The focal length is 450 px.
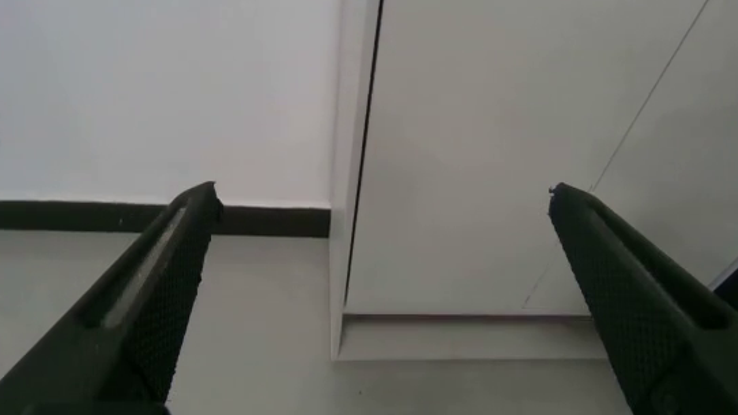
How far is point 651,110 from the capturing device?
443 mm

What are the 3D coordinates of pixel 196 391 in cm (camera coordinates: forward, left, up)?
(66.6, 26.7, -28.4)

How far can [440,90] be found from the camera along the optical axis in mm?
404

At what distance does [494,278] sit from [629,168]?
215 mm

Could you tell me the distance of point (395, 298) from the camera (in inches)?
24.22

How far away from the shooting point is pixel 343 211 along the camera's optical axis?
0.51 m

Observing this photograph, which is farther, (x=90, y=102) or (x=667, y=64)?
(x=90, y=102)

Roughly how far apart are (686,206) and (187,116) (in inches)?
28.00

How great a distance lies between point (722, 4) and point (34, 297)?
39.20 inches

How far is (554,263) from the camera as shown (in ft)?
1.97

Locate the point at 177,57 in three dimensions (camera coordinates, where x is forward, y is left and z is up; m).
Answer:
(0.651, 0.287, 0.224)

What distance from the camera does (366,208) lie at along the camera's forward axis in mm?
492

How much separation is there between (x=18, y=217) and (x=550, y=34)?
0.92 metres

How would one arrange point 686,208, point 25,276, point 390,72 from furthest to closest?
point 25,276 → point 686,208 → point 390,72

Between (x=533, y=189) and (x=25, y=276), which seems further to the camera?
(x=25, y=276)

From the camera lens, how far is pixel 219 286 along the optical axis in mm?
795

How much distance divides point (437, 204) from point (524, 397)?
0.44m

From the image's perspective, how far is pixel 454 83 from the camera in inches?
15.83

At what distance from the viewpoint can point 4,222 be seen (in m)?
0.80

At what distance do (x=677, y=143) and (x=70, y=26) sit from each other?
0.78 meters

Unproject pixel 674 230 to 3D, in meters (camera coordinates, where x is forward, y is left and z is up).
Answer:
(0.563, -0.380, -0.029)

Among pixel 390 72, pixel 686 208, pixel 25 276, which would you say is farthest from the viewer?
pixel 25 276
